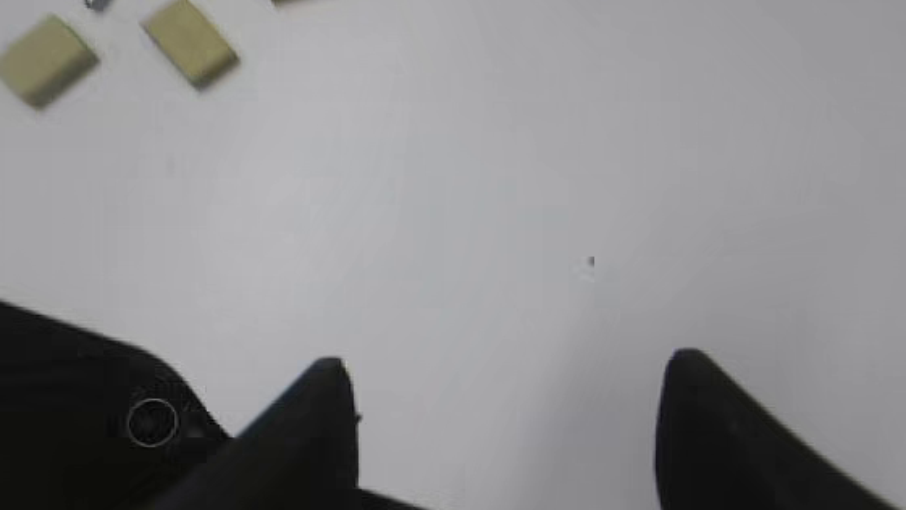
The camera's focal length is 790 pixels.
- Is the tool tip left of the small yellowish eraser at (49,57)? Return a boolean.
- false
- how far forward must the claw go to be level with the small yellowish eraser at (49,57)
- 0.211 meters
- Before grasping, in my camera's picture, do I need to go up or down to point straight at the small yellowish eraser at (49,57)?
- up
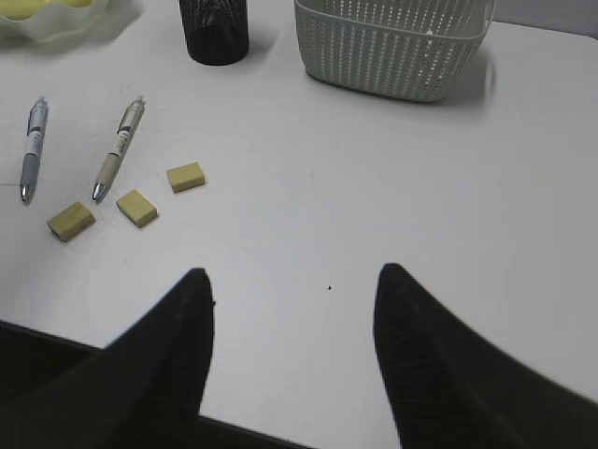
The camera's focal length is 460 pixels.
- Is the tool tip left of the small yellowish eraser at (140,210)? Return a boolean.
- false
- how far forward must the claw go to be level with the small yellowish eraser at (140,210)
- 0.262 meters
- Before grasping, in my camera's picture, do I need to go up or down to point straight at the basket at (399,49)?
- up
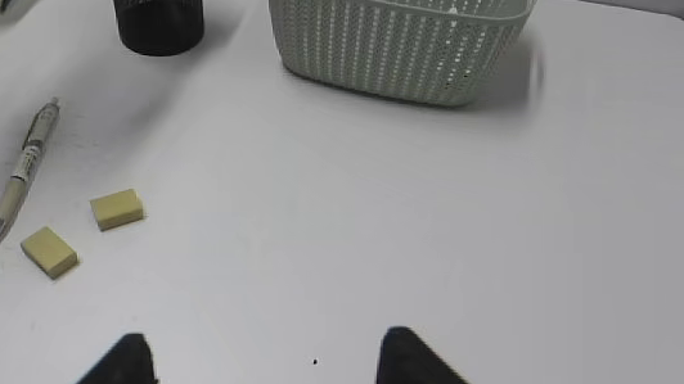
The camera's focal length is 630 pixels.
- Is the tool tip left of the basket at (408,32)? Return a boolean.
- true
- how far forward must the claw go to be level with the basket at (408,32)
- 0.375 meters
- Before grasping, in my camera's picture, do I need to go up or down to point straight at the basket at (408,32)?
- up
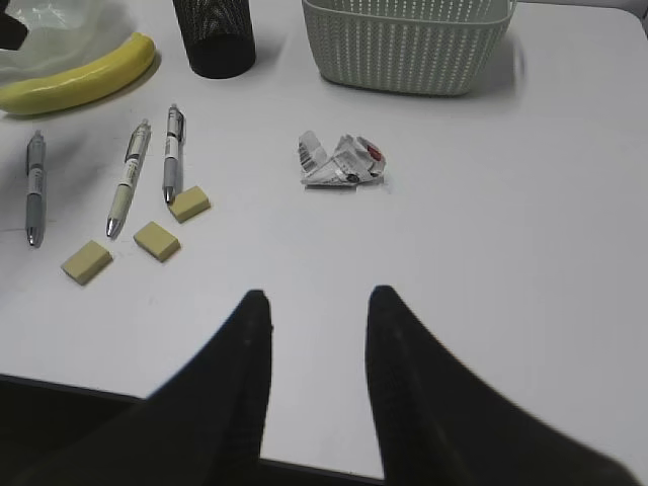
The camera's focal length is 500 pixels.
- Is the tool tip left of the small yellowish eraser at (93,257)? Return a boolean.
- false
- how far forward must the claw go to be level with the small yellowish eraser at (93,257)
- 0.246 meters
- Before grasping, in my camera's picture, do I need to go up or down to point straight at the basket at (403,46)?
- up
